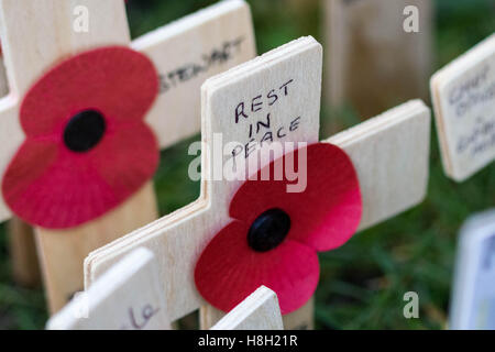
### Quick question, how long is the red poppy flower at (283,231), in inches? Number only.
1.3

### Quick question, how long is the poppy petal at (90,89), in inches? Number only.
1.0

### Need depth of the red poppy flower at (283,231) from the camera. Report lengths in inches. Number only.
8.8

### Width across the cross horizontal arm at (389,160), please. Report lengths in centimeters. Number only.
2.1

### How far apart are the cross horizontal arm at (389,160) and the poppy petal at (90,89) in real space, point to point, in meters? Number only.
0.053

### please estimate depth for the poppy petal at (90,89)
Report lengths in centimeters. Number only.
22.7

